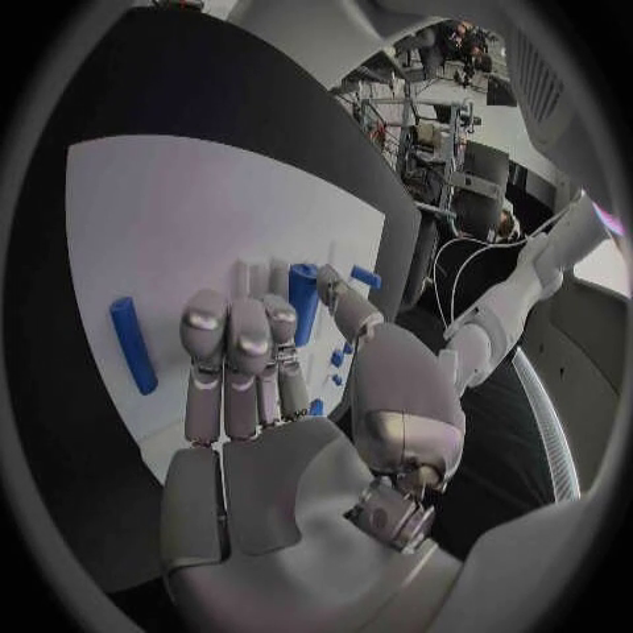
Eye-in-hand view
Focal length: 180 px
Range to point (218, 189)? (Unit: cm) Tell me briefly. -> Depth: 9.3 centimeters.
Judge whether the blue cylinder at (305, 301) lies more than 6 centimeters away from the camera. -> Yep.
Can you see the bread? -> Nope.
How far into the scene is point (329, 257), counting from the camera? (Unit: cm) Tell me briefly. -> It's 19.9 centimeters away.
